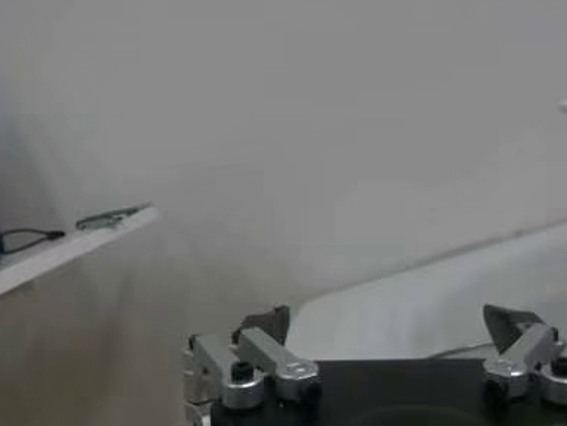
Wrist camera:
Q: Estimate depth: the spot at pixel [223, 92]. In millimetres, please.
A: Its depth is about 701 millimetres.
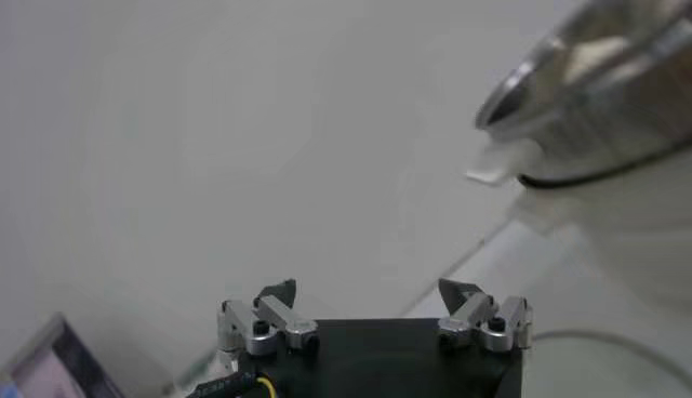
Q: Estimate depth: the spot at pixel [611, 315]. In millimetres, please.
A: Its depth is about 336 millimetres.
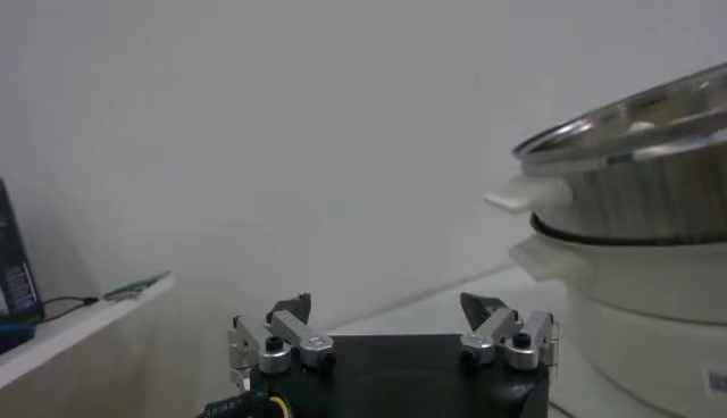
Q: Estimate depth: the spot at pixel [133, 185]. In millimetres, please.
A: Its depth is about 683 millimetres.
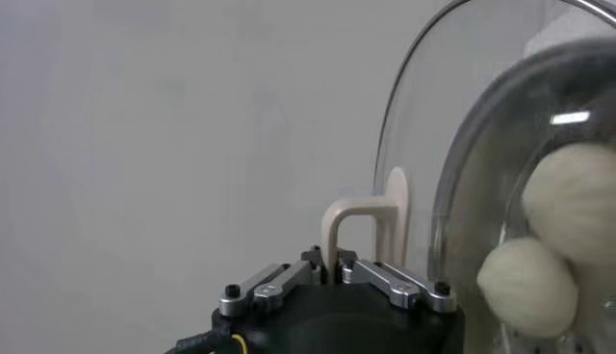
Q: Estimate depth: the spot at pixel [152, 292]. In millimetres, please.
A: Its depth is about 545 millimetres.
